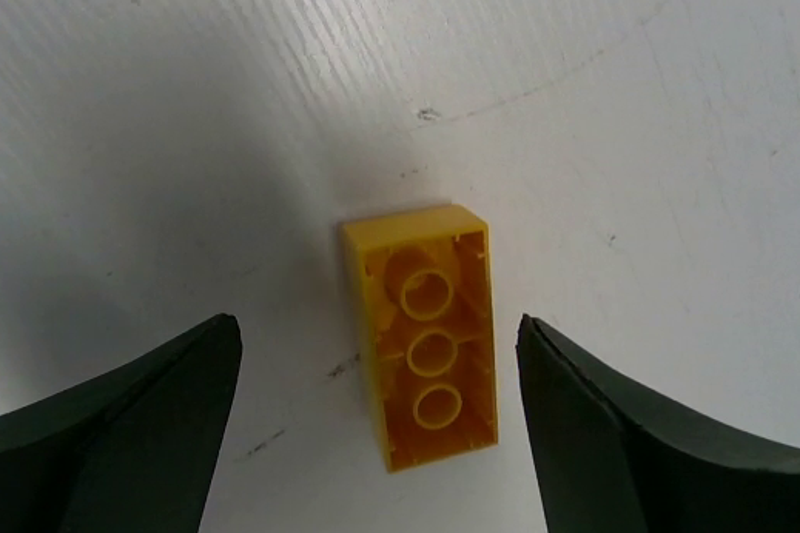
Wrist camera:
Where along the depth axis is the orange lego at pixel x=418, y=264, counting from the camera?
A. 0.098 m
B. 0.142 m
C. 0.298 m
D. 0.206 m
B.

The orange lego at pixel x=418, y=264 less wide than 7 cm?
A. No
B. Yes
B.

